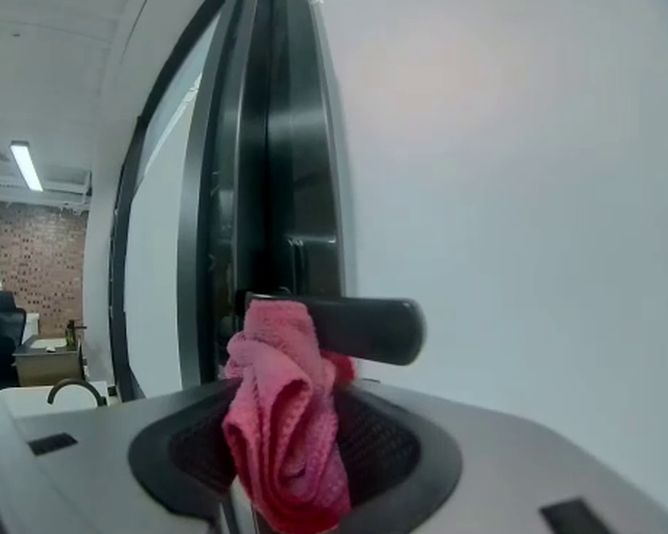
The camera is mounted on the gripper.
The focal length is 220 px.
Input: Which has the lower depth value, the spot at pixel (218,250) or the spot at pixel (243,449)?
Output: spot at pixel (243,449)
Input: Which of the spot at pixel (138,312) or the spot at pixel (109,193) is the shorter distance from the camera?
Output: spot at pixel (138,312)
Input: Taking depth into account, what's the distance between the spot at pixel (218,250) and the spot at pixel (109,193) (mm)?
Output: 3177
